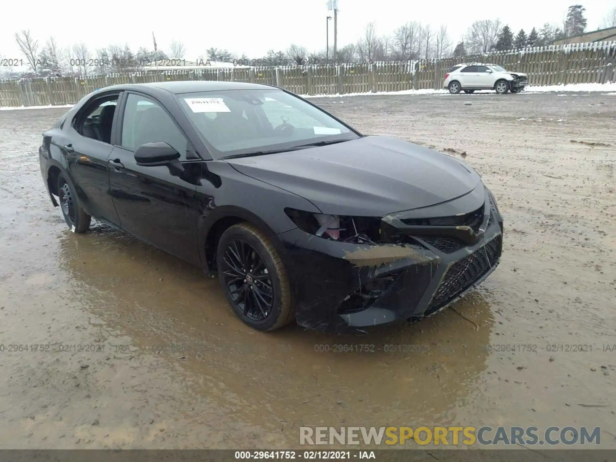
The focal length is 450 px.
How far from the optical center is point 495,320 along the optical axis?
9.99 ft

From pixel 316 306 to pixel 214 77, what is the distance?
2800cm

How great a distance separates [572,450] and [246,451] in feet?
4.89

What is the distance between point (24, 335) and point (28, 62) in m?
52.2

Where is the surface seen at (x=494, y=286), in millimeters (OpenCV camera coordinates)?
(1437, 424, 3494)

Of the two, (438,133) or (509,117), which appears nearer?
(438,133)

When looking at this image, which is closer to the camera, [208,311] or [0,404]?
[0,404]

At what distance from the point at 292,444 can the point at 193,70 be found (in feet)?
104

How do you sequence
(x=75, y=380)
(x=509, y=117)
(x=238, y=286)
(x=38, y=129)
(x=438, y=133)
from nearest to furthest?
(x=75, y=380) → (x=238, y=286) → (x=438, y=133) → (x=509, y=117) → (x=38, y=129)

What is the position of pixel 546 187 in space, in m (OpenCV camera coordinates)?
(3.04, -0.55, 5.78)

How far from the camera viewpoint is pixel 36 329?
125 inches

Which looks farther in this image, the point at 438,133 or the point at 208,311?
the point at 438,133

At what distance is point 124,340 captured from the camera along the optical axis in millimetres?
3004

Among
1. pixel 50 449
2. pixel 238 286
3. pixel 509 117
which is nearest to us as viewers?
pixel 50 449

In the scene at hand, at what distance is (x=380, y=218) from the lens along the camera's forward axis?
2.49 m

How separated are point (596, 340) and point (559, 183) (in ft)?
12.2

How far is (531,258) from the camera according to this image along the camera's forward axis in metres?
3.91

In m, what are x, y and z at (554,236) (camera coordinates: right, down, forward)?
(2.34, 0.06, 4.30)

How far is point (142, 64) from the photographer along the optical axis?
43469mm

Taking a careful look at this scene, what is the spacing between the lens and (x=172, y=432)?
2.22 meters

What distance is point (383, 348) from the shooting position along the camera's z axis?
2.81 meters

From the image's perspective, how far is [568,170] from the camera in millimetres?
6496

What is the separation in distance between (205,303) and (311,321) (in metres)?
1.12
